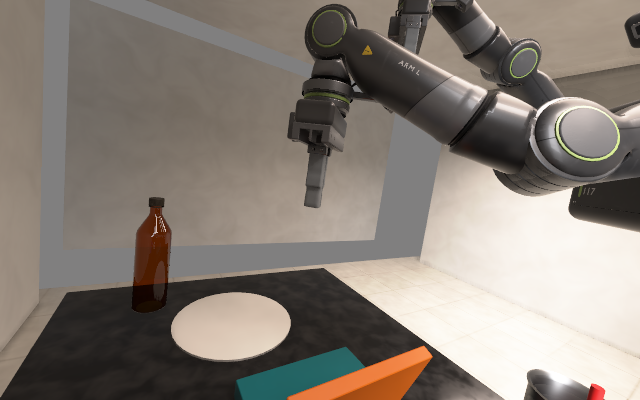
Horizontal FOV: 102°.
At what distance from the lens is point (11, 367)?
4.652 ft

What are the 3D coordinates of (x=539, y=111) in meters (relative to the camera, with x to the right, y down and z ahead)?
(0.230, -0.093, 0.274)

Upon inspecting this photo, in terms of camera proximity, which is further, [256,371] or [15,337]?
[15,337]

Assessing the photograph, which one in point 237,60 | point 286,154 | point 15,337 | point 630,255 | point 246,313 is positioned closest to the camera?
point 246,313

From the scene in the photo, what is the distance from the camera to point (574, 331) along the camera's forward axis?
2.72 metres

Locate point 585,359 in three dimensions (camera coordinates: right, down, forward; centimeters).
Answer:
(228.2, 137.1, 224.7)

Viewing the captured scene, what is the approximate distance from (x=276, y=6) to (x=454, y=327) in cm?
340.5

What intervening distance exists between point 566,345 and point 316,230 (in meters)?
3.37

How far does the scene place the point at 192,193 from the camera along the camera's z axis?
3548 mm

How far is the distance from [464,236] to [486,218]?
400 millimetres

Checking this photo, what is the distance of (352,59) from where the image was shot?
0.31m

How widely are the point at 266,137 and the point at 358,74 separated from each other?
3.81 m

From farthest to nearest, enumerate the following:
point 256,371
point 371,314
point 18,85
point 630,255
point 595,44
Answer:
point 630,255
point 595,44
point 18,85
point 371,314
point 256,371

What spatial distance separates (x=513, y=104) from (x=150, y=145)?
12.360ft

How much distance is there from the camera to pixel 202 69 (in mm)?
3365

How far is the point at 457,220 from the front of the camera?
3.88 metres

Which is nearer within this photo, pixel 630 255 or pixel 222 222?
pixel 630 255

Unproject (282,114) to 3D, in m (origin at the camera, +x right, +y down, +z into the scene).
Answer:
(-0.576, -1.314, 4.017)

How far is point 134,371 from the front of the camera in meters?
0.44

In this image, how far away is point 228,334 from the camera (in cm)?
54.6

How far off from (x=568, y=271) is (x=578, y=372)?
3.784 feet

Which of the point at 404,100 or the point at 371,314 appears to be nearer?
the point at 404,100

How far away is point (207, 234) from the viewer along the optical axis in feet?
12.27
